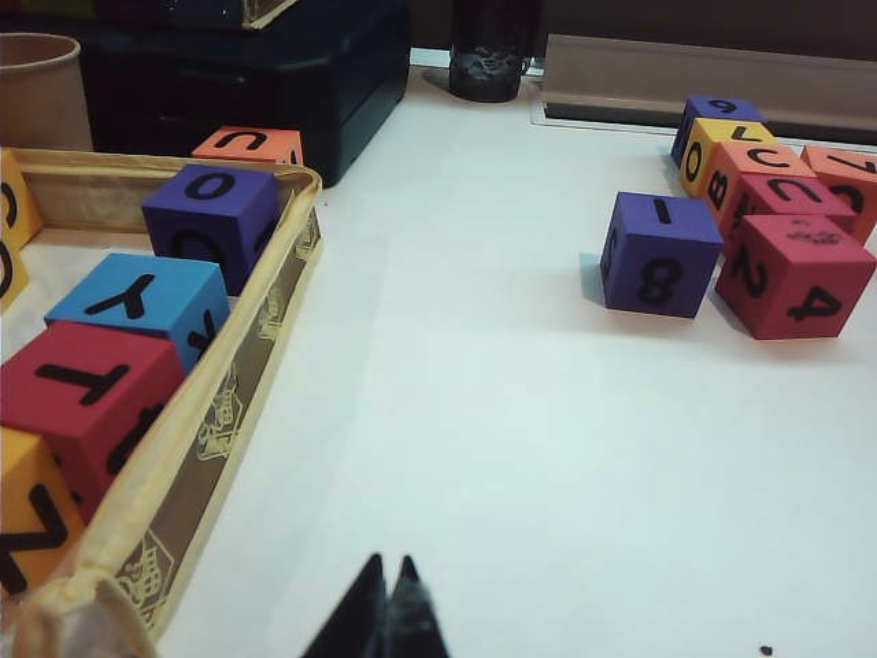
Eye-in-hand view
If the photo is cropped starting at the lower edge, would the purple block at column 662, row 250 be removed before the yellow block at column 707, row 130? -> yes
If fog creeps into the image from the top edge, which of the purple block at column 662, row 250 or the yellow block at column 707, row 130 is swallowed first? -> the yellow block
